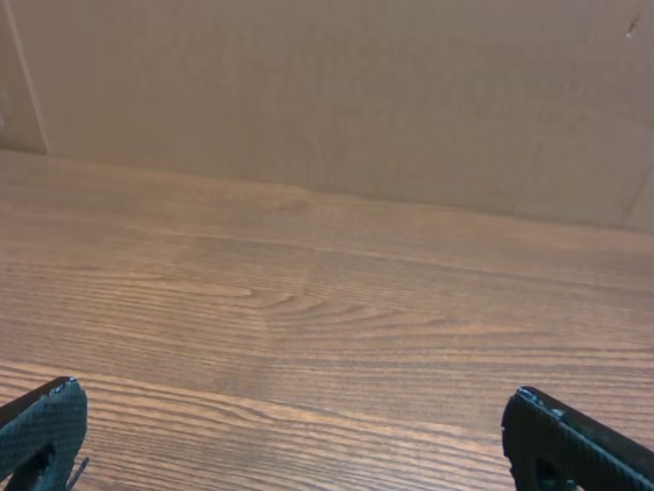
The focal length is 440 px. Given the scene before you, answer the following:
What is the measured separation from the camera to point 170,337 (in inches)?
13.18

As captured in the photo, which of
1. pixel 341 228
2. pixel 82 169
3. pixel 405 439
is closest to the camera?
pixel 405 439

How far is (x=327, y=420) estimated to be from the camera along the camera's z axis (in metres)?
0.289

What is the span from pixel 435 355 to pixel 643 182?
432 millimetres

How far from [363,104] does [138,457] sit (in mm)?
453

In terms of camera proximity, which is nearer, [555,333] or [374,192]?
[555,333]

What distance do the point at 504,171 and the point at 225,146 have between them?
14.59 inches

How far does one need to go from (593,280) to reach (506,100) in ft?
0.750

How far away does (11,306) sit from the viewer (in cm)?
34.1

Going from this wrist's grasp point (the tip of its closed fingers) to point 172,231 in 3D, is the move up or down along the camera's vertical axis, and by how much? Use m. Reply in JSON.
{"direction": "up", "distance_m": 0.050}

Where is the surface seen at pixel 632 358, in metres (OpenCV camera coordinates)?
(0.256, 0.094, 0.384)

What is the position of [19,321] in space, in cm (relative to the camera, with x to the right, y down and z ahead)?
(-23.9, 5.9, 32.7)

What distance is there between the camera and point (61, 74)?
1.806ft

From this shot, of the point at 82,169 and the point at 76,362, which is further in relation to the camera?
the point at 82,169

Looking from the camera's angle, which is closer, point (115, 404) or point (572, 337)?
point (115, 404)

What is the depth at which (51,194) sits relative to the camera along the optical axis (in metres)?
0.517

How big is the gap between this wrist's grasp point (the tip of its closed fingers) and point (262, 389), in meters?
0.222

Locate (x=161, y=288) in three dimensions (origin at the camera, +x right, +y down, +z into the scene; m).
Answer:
(-0.148, 0.038, 0.385)

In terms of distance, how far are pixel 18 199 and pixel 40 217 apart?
6.2 cm

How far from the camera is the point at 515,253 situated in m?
0.525

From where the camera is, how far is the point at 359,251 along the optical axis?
48.5 centimetres

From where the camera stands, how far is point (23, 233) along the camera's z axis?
0.435 m

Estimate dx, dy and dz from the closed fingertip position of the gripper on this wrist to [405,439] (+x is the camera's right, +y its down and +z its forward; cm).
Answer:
(5.7, 9.0, 19.0)

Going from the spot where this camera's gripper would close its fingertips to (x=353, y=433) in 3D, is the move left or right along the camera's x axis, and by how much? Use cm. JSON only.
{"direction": "right", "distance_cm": 2.4}

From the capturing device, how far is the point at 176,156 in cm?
60.4

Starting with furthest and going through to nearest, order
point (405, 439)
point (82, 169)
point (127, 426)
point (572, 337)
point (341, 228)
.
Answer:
point (82, 169), point (341, 228), point (572, 337), point (405, 439), point (127, 426)

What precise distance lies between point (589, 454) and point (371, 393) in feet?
0.831
